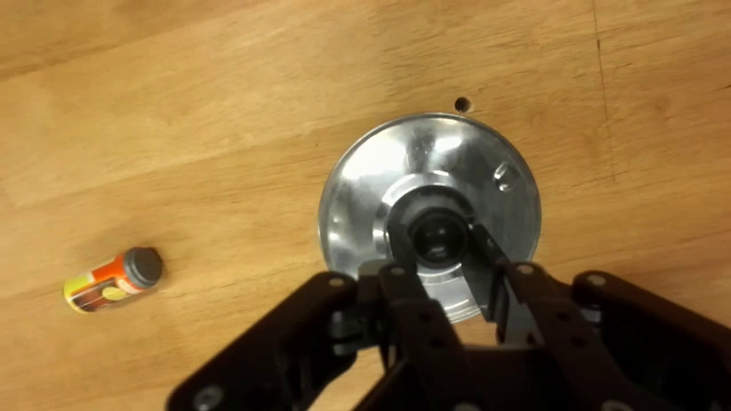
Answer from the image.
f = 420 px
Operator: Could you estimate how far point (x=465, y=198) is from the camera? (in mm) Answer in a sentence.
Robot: Point (x=465, y=198) is at a depth of 169 millimetres.
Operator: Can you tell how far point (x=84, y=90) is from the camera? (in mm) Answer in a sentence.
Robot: The range from the camera to point (x=84, y=90) is 263 millimetres.
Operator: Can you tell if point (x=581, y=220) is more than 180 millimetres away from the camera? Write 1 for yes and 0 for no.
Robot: 1
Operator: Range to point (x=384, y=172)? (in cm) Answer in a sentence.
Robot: Point (x=384, y=172) lies at roughly 17.1 centimetres from the camera.
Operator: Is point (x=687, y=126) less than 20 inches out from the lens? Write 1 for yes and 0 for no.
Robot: 1
